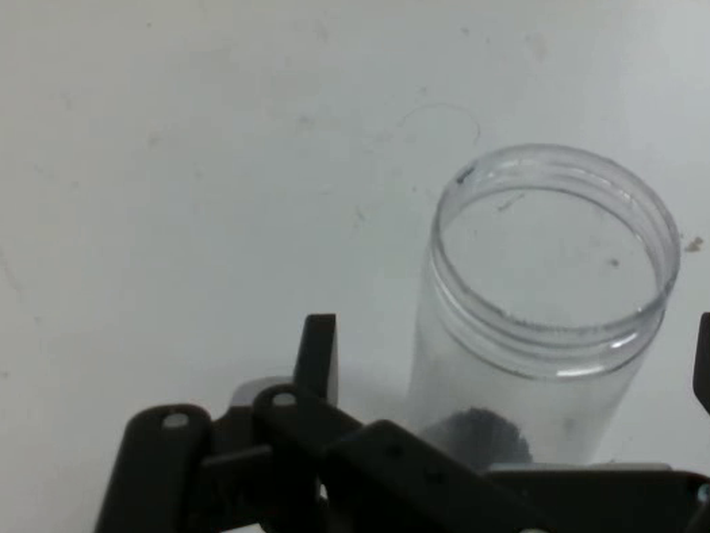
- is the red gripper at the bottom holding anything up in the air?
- the gripper is actually black, not red, and it doesn't seem to be lifting anything.
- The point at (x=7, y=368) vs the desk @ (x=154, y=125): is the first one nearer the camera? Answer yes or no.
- Yes.
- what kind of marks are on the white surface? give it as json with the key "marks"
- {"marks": "small dark specks and faint smudges"}
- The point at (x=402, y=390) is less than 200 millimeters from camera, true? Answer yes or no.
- No.
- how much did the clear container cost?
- can't tell from the photo
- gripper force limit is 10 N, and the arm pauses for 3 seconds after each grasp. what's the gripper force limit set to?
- the gripper force limit is 10 N.
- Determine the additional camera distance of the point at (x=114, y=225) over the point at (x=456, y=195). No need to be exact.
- Approx. 226 millimeters.
